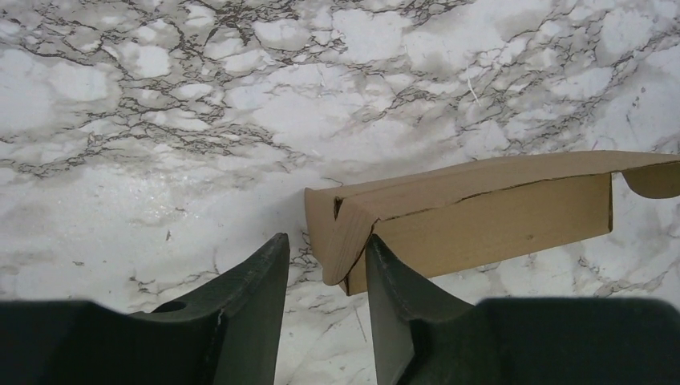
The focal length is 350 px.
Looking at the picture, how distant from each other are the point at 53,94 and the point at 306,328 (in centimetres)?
23.0

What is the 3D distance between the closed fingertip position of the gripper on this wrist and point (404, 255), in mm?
51

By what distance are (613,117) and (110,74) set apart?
0.430 metres

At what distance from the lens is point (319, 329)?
265 millimetres

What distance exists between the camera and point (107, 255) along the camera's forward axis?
226mm

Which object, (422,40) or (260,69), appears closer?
(260,69)

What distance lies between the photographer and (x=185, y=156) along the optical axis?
236mm

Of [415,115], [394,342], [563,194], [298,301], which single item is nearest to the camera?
[394,342]

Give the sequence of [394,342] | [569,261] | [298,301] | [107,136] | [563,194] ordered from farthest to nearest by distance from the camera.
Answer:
[569,261], [298,301], [107,136], [563,194], [394,342]

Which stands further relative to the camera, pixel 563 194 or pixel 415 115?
pixel 415 115

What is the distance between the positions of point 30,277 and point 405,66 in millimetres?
297

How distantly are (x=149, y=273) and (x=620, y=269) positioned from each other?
1.392 ft

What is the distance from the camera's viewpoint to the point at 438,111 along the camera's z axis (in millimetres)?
286

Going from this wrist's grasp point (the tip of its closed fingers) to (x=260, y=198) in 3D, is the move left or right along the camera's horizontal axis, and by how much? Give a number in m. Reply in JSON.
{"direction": "left", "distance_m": 0.053}

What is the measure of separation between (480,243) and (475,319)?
168 mm

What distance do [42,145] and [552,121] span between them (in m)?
0.396

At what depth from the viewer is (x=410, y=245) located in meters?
0.181

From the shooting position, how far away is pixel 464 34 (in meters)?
0.290

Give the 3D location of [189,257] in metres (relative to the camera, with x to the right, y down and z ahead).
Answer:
(-0.106, 0.042, 0.239)

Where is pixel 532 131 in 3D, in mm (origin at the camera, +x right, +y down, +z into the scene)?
(170, -58, 311)

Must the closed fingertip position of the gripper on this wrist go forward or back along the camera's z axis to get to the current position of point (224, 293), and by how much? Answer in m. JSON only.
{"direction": "back", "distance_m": 0.066}

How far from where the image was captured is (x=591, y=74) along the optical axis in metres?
0.328

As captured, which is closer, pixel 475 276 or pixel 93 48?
pixel 93 48

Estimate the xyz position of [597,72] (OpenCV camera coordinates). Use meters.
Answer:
(0.243, -0.119, 0.329)

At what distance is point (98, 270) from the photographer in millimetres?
225

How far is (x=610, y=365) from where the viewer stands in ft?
0.100

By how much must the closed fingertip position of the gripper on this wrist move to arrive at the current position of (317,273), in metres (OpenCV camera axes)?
(-0.012, 0.040, 0.114)
